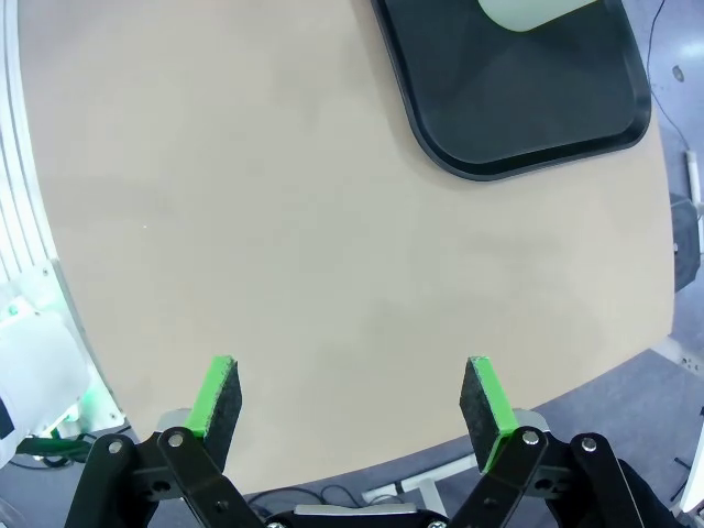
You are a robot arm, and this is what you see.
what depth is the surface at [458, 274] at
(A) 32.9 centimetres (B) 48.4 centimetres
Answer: A
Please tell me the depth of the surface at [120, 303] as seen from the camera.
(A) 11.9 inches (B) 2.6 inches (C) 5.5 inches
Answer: A
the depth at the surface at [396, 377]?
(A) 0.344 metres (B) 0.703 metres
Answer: A
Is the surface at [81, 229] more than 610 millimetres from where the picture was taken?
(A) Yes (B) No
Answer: B
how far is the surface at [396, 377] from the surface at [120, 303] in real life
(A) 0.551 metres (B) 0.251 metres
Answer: B
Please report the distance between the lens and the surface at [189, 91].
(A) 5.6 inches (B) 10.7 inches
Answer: B
